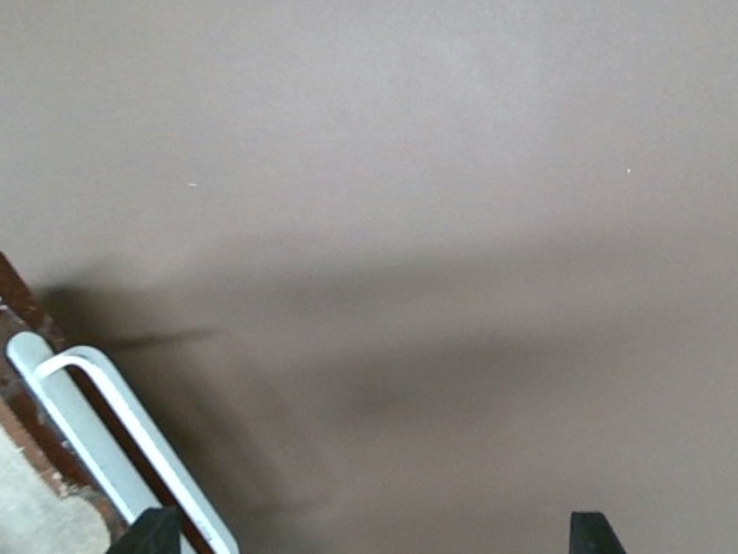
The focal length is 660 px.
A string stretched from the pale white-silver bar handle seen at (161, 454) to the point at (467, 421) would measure 26.1 centimetres.
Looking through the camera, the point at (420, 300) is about 52.5 centimetres away.
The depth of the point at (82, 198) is 53.3 centimetres.
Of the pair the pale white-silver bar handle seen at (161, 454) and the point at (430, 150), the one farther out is the point at (430, 150).
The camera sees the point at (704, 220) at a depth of 49.0 centimetres.
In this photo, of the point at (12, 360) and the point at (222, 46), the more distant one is the point at (222, 46).
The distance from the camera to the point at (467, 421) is 54.3 centimetres.
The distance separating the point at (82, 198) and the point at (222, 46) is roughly 16.2 centimetres.
